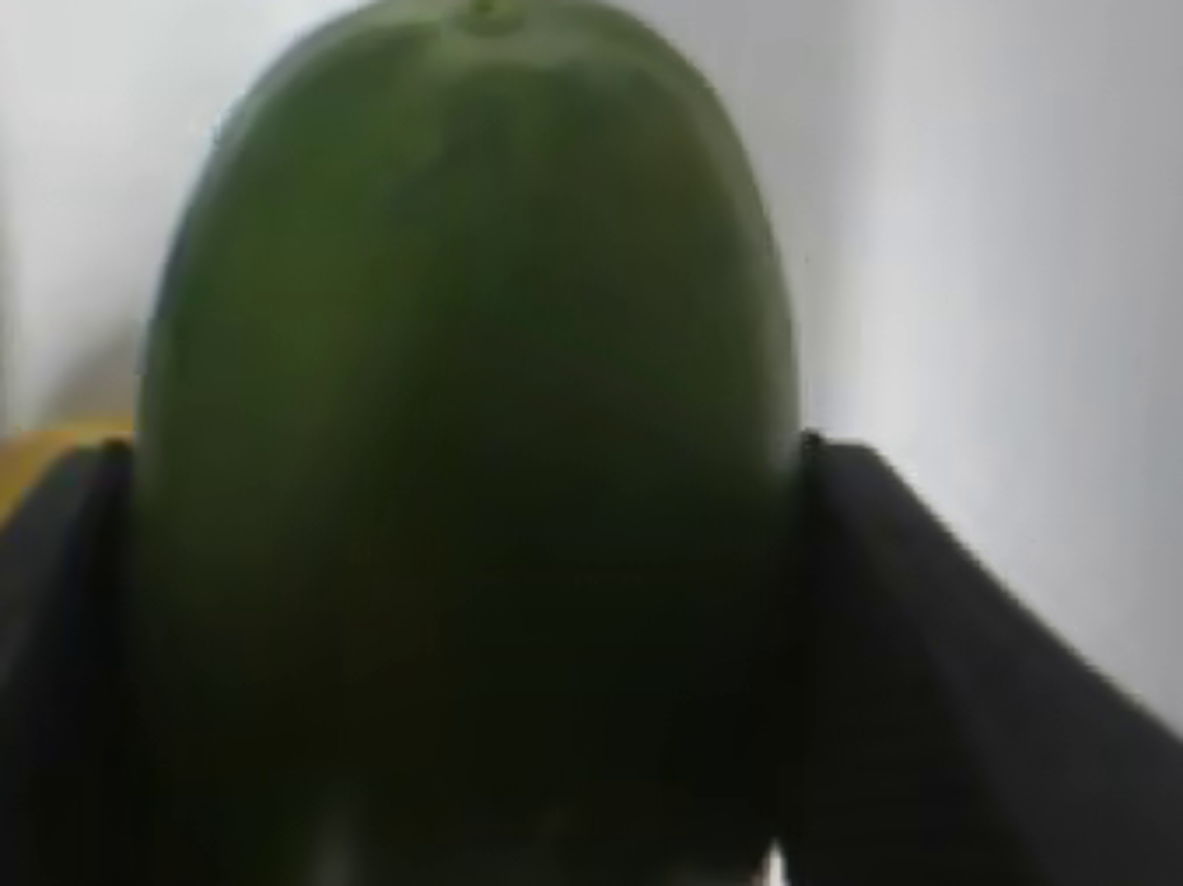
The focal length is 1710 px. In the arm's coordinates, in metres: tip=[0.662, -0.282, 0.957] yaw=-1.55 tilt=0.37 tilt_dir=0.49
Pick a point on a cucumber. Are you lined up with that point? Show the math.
Cucumber: pixel (467, 330)
Where the gripper would land: (460, 560)
Error right in the image ≈ 0.004 m
Error up in the image ≈ 0.022 m
Image right, in the arm's axes = (cos(yaw), sin(yaw)) = (cos(-1.55), sin(-1.55)) = (0.021, -1.000)
Image up, in the arm's axes = (-sin(yaw), cos(yaw)) = (1.000, 0.021)
Move = error right * image right + error up * image up = 0.004 * (0.021, -1.000) + 0.022 * (1.000, 0.021) = (0.022, -0.004) m
Target = tip + move = (0.662, -0.282) + (0.022, -0.004) = (0.684, -0.286) m
Distance to move = sqrt(0.022^2 + (-0.004)^2) = 0.022 m
Lined up (within 0.02 m)? 0.022 >= 0.02, so no
